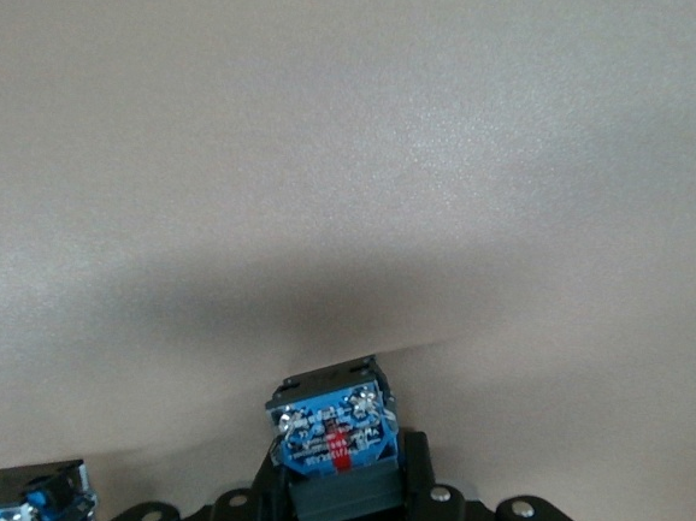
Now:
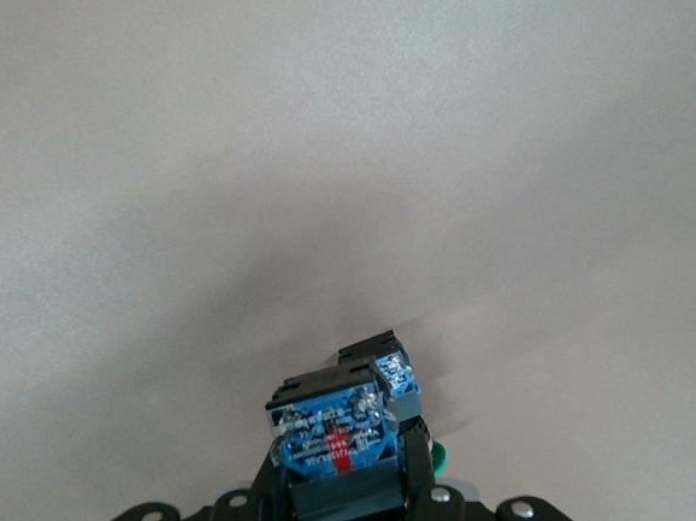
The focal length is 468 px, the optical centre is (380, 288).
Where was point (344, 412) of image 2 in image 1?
moved
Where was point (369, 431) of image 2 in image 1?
moved
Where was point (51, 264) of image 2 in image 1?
out of view
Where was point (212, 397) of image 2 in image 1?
out of view
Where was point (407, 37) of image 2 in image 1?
[171, 29]
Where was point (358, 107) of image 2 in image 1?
[81, 111]
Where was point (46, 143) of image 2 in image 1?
out of view
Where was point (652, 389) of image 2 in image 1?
out of view
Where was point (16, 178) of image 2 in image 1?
out of view
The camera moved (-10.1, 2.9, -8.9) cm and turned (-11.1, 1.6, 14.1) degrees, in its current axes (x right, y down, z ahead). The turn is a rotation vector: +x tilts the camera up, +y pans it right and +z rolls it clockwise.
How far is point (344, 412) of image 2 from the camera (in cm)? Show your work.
Same point in image 1: it moved, so can't triangulate
Depth: about 13.3 cm
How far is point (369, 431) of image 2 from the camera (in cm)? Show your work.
Same point in image 1: it moved, so can't triangulate
Depth: about 13.3 cm
